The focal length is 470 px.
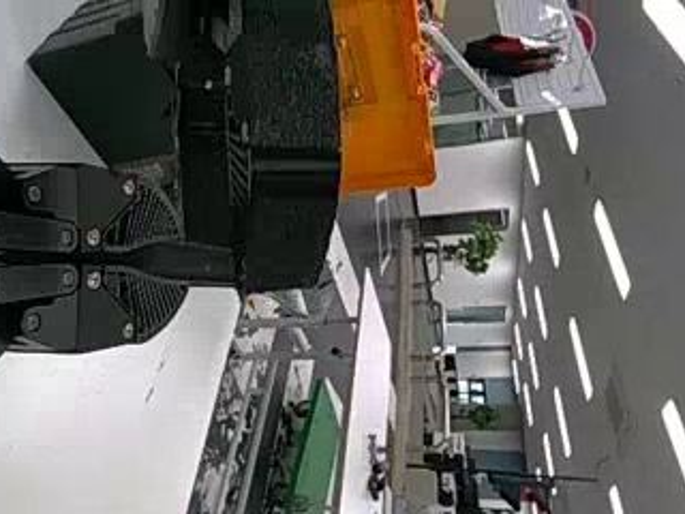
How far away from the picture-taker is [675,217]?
3.761 meters

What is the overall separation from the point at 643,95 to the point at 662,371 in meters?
2.483

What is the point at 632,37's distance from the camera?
4374 mm

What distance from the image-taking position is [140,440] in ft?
1.624

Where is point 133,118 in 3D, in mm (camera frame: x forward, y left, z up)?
(418, 191, 127)

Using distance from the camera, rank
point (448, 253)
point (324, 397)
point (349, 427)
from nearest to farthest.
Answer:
point (349, 427) → point (324, 397) → point (448, 253)

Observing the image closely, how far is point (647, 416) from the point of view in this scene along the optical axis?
4.564 m

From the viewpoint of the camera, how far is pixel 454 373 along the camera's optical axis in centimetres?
1036.3

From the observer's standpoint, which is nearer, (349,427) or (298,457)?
(349,427)

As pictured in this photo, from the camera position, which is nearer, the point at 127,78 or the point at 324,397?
the point at 127,78

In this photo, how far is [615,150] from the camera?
4.986 m

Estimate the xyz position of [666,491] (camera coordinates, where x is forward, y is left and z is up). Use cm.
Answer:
(421.8, -289.9, -210.2)

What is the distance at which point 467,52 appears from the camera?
121.4 centimetres

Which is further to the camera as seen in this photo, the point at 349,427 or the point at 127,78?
the point at 349,427

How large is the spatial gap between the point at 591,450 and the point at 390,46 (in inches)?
296.20

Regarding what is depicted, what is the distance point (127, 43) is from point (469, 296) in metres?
10.091

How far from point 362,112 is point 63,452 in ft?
1.683

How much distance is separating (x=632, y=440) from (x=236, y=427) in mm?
4664

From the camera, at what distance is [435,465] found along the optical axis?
22.772 ft

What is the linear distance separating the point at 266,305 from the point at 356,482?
1.465 m

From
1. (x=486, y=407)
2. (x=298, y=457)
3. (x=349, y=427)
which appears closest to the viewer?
(x=349, y=427)

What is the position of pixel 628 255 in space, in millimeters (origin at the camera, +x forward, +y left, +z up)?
(4790, -2907, 12)

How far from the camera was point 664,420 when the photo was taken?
3.996m
